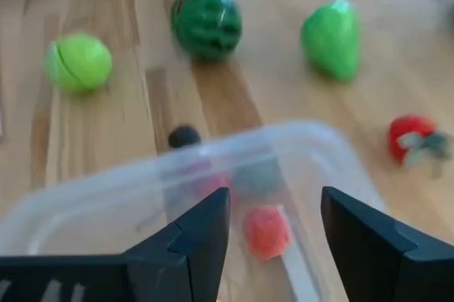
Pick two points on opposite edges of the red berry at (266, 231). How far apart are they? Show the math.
Real size ~ 2.8 cm
Opposite edges: (245, 238), (287, 225)
Size in pixels = sqrt((287 - 245)**2 + (238 - 225)**2) = 44 px
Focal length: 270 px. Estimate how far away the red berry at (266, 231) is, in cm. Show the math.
Depth = focal length * real size / size in pixels = 270 * 2.8 / 44 = 17.2 cm
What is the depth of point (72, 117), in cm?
23.9
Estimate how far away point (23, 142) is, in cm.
22.9
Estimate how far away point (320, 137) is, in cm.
21.4
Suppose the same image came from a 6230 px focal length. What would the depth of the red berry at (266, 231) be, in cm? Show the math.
Depth = focal length * real size / size in pixels = 6230 * 2.8 / 44 = 396.5 cm
